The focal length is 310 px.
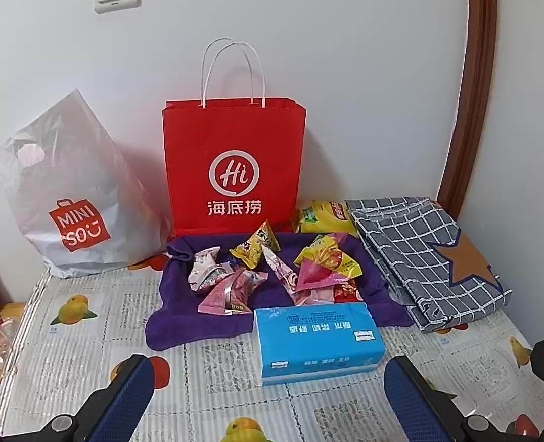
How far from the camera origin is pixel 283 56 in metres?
0.56

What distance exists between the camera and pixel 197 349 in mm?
384

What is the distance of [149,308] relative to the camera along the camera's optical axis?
0.44 meters

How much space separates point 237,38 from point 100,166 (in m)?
0.34

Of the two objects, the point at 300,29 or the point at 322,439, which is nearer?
the point at 322,439

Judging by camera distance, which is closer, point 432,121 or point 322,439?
point 322,439

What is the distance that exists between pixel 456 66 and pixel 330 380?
0.77 m

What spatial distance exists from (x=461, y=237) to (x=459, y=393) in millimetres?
383

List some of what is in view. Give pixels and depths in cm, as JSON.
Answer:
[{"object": "yellow snack bag", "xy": [321, 218], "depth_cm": 63.4}, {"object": "purple towel", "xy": [184, 327], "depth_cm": 38.6}, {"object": "blue tissue pack", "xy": [318, 345], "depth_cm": 33.7}, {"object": "snack packets", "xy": [275, 271], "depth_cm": 49.3}, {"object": "upright red paper bag", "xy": [235, 165], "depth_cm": 51.6}]

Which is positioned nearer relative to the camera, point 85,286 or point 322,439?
point 322,439

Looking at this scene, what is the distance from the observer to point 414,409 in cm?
7.6

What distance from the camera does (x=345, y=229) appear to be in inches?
24.70

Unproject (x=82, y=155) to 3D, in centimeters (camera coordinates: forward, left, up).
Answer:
(38.4, 27.0, 10.6)

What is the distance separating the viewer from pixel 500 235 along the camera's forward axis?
61.3 centimetres

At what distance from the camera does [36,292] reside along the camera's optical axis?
0.45 metres

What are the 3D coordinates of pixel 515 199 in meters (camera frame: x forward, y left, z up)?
(0.564, -0.566, 0.079)

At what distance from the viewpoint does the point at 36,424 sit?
0.24m

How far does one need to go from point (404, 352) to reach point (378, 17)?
655 mm
